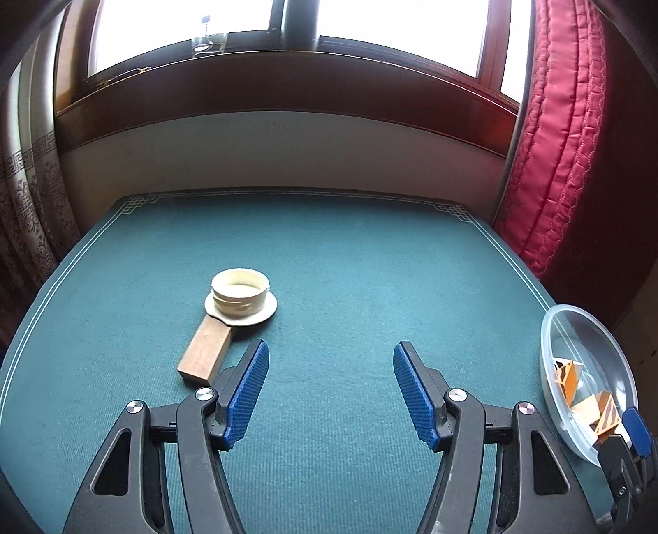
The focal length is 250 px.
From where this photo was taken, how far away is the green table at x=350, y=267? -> It's 28.9 cm away.
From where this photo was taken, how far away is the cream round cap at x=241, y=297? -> It's 19.1 cm away.
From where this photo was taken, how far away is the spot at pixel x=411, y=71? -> It's 31.0 cm away.
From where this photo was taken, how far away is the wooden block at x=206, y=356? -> It's 16.7 cm away.
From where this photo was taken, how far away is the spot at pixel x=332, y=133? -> It's 39.4 cm away.
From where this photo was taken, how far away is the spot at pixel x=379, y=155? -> It's 42.9 cm away.
